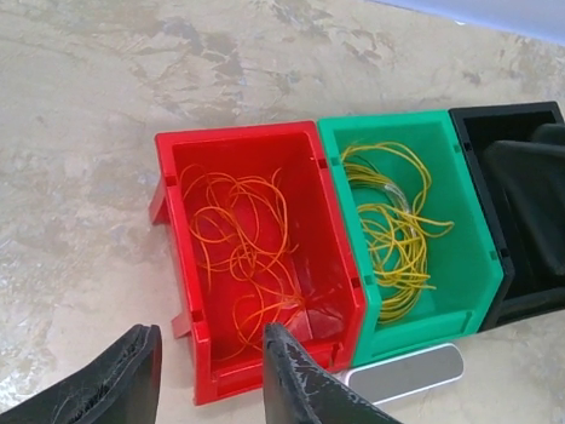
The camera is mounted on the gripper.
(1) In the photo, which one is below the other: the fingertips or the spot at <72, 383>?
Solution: the spot at <72, 383>
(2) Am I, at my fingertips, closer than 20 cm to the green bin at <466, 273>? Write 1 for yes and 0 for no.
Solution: 0
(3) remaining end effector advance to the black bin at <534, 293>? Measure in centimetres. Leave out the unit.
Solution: 19.6
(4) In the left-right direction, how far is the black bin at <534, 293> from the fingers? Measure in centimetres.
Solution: right 27.0
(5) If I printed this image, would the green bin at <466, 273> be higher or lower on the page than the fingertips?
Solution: higher
